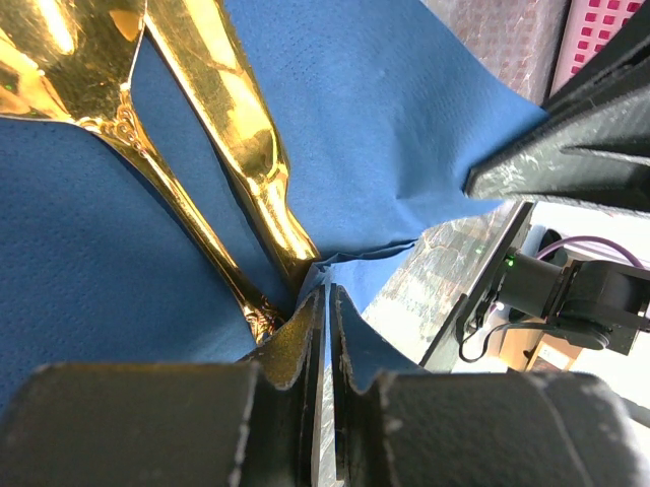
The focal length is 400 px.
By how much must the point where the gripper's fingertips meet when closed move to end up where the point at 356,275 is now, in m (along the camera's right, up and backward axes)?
(0.013, 0.006, -0.021)

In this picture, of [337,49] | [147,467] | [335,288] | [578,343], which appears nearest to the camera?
[147,467]

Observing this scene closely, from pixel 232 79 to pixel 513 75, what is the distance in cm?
25.1

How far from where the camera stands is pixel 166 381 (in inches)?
1.35

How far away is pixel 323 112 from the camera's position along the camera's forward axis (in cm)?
12.9

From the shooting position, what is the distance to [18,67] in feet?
0.209

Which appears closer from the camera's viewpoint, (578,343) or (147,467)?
(147,467)

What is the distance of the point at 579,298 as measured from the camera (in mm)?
393

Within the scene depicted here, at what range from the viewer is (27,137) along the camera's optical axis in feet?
0.226

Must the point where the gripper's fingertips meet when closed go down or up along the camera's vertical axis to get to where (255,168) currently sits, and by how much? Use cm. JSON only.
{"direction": "up", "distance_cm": 4.0}

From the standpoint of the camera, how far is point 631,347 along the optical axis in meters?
0.367

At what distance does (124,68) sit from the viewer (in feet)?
0.248

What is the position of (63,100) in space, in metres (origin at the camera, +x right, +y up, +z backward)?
(-0.047, 0.026, -0.070)

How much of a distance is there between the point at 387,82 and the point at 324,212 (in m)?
0.054

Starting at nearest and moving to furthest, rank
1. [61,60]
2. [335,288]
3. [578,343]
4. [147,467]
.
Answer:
[147,467], [61,60], [335,288], [578,343]

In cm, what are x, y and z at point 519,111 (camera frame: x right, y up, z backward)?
(6.8, 4.8, -14.2)

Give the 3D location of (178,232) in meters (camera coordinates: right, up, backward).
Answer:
(-0.038, 0.003, -0.100)

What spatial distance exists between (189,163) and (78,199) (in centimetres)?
2.5

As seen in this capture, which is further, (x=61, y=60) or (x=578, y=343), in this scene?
(x=578, y=343)

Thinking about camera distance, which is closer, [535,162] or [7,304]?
[7,304]

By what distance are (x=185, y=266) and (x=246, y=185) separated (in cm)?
2.7

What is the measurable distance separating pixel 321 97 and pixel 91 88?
7.0 centimetres

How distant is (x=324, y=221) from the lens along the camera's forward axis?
0.491ft

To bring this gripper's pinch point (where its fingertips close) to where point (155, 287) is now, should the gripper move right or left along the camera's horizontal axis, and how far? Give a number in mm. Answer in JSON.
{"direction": "left", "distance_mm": 43}

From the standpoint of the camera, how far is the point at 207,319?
0.119 metres

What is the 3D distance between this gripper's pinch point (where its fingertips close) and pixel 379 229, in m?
0.050

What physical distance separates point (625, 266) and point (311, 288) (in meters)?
0.389
